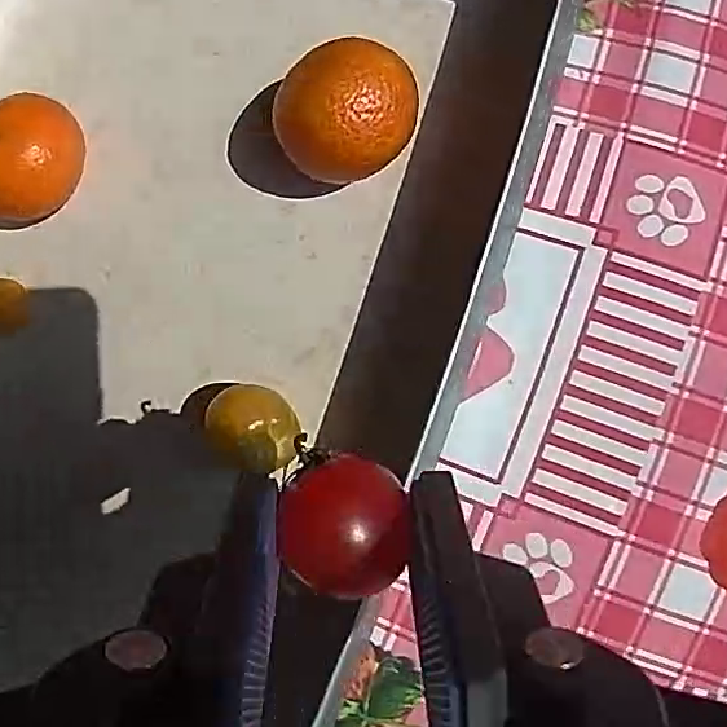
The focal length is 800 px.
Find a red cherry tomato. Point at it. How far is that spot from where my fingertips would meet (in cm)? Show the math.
Where the fingertips would meet: at (346, 516), depth ≈ 12.9 cm
Red cherry tomato: at (340, 510), depth ≈ 11.0 cm
Forward = object depth − fingertip depth = 11.0 − 12.9 = -1.9 cm
Right of the fingertips ≈ -0.1 cm
Down from the fingertips ≈ -0.6 cm
Total distance = √(forward² + right² + down²) = √((-1.9)² + (-0.1)² + (-0.6)²) = 2.0 cm
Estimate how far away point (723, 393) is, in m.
0.18
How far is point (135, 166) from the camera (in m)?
0.24
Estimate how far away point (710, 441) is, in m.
0.18
